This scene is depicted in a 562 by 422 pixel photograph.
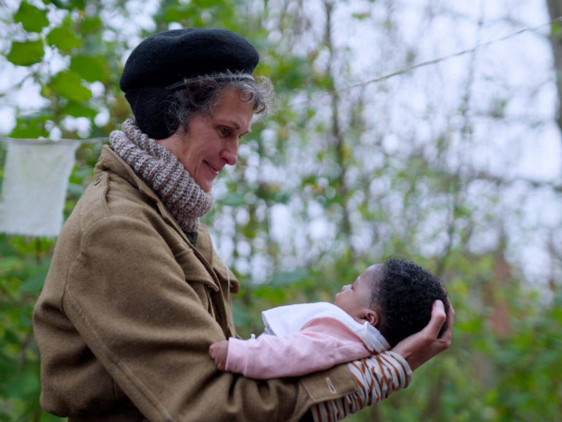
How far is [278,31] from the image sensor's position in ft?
18.0

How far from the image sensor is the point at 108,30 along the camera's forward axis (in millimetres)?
3771

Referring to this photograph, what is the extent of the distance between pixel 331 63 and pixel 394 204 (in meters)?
1.79

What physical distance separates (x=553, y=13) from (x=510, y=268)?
3.59 meters

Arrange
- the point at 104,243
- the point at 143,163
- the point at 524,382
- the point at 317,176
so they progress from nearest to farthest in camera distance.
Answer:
the point at 104,243
the point at 143,163
the point at 317,176
the point at 524,382

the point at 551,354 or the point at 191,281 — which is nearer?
the point at 191,281

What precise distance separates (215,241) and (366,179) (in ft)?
6.65

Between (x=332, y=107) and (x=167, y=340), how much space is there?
4.44m

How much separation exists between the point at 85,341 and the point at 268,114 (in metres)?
1.13

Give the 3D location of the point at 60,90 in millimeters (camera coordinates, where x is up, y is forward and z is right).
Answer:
(626, 2716, -1143)

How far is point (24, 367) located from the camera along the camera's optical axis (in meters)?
2.77

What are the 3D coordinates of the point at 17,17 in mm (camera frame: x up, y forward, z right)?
(937, 2528, -1277)

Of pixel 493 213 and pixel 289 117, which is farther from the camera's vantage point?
pixel 493 213

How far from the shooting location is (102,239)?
4.04ft

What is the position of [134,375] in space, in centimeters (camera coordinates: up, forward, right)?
(-36, 115, -32)

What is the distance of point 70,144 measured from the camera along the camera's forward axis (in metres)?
2.67

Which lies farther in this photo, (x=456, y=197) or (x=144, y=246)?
(x=456, y=197)

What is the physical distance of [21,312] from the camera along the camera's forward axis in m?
2.96

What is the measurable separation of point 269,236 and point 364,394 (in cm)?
407

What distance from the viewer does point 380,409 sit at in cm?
566

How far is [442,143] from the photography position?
5.39 metres

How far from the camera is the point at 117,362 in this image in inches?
45.8

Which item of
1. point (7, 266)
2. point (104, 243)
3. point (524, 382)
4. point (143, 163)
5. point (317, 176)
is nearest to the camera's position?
point (104, 243)
